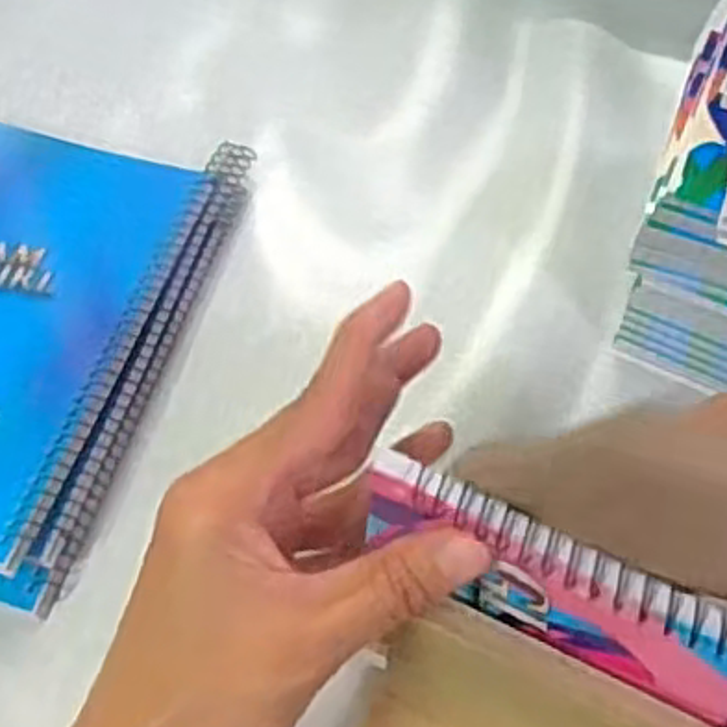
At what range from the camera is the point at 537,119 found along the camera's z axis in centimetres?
54.8

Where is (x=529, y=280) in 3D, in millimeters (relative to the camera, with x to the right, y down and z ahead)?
(80, -41, 514)

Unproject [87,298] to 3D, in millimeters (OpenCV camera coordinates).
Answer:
(-121, -29, 469)

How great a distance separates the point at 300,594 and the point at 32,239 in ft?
0.891

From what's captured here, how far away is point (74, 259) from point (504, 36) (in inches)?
10.58

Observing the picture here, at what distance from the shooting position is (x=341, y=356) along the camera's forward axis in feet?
0.999

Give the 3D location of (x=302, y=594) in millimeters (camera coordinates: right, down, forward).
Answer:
(-16, 59, 280)

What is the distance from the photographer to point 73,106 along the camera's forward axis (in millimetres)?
560

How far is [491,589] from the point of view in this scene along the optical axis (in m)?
0.306

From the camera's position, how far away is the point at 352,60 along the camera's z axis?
0.587 metres

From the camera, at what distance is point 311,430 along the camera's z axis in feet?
0.972

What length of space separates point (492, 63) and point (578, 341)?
175mm

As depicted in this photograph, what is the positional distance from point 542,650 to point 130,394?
0.734 ft

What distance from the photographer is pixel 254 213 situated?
1.711ft

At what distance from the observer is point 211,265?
51.1 cm

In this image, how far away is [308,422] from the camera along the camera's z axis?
29.6cm

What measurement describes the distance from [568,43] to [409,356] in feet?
1.034
